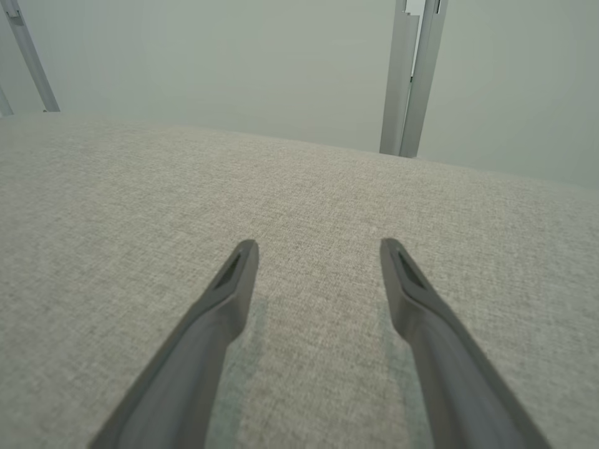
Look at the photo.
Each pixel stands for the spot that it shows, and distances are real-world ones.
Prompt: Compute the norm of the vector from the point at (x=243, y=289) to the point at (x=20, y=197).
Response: 19.7 cm.

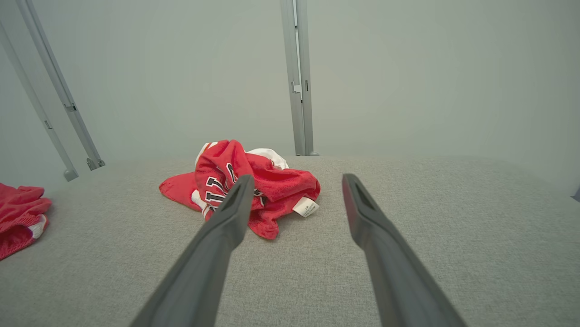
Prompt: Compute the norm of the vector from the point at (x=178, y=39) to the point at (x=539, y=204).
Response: 99.6 cm.

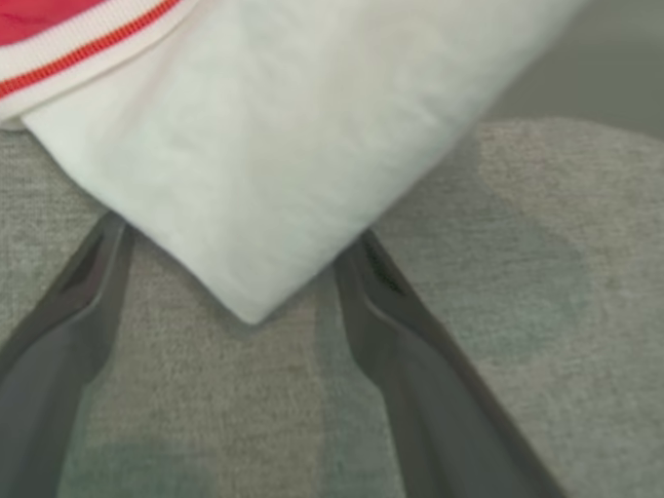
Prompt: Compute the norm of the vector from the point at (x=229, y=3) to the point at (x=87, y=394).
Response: 7.4 cm.

